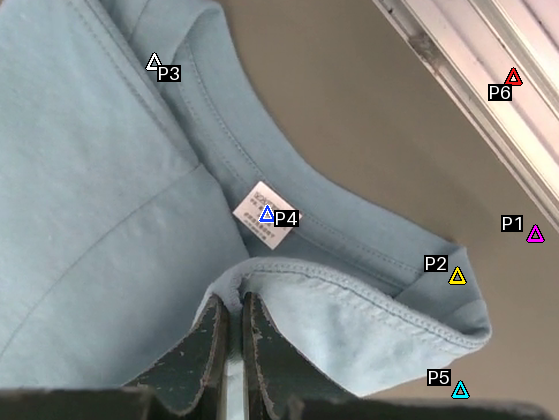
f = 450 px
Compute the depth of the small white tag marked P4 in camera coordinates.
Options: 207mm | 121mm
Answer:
207mm
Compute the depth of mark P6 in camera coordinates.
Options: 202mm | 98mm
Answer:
202mm
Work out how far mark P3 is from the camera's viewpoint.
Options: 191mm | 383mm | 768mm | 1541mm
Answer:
191mm
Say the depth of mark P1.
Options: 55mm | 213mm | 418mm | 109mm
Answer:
213mm
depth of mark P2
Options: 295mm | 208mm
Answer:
208mm
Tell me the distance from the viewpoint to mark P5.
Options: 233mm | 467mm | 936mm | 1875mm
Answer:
233mm
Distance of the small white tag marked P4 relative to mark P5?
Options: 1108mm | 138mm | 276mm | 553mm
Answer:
138mm
